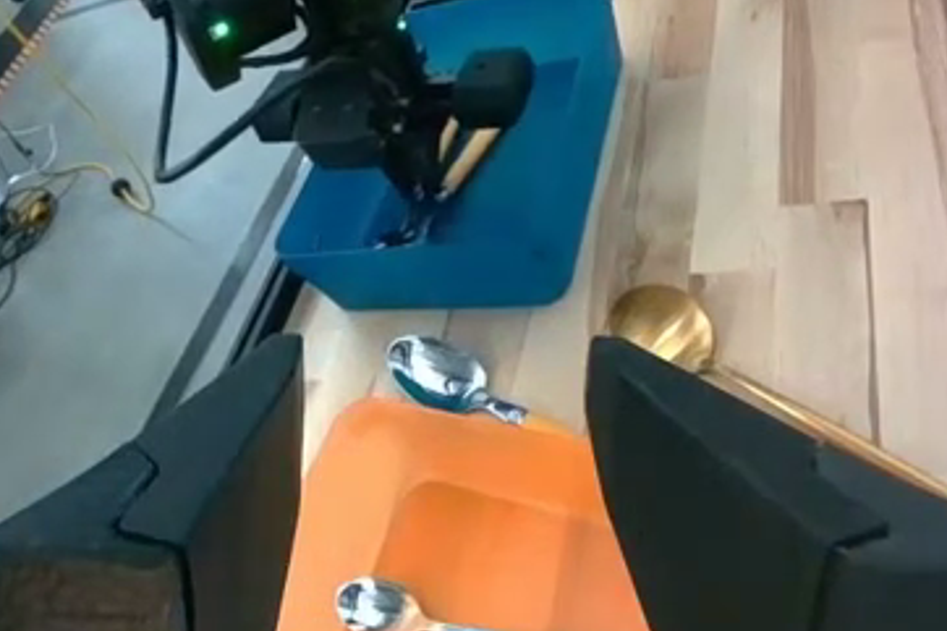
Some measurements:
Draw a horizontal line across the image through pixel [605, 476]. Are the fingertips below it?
No.

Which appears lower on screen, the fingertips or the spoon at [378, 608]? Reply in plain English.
The spoon at [378, 608] is lower in the photo.

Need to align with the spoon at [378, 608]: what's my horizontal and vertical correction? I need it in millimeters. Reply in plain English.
Needs 8 millimeters left and 251 millimeters down to point at the spoon at [378, 608].

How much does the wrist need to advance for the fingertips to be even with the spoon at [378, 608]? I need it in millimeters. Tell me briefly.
215 millimeters ahead.

